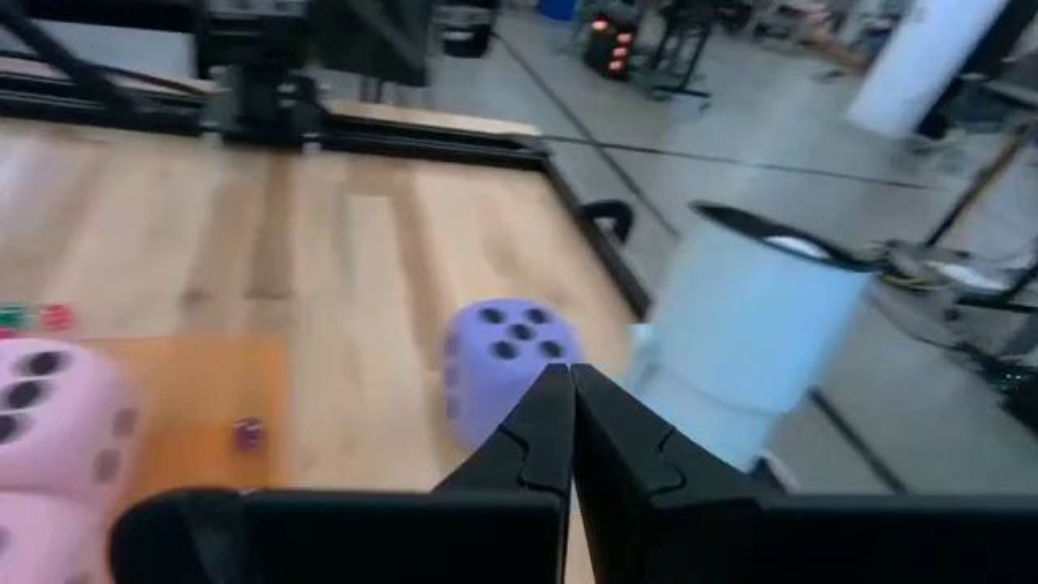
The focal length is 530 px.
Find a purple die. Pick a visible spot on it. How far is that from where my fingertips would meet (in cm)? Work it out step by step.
Where the fingertips would meet: at (571, 383), depth ≈ 10.9 cm
Purple die: at (510, 338), depth ≈ 34.5 cm
Forward = object depth - fingertip depth = 34.5 - 10.9 = 23.6 cm
Right of the fingertips ≈ -1.7 cm
Down from the fingertips ≈ 1.1 cm
Total distance = √(forward² + right² + down²) = √(23.6² + (-1.7)² + 1.1²) = 23.7 cm
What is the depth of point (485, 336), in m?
0.340
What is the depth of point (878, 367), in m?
2.114
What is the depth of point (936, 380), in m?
2.142
